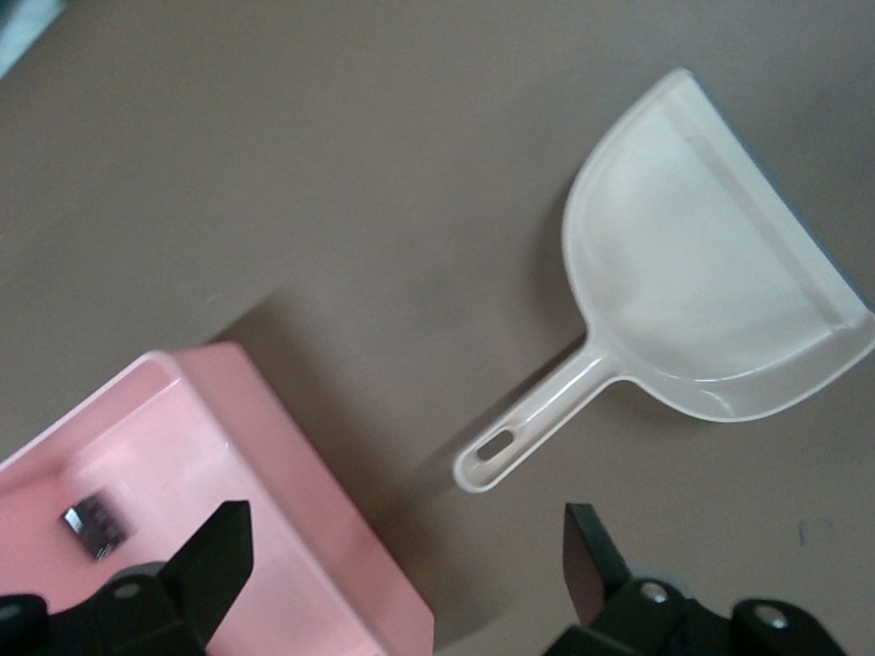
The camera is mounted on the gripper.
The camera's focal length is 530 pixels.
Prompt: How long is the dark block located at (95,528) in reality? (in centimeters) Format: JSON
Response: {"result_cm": 5.3}

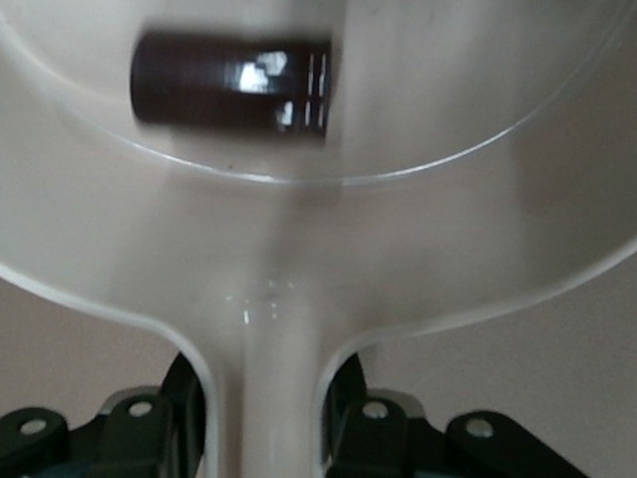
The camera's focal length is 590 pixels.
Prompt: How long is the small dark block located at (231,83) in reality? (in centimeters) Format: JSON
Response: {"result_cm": 6.1}

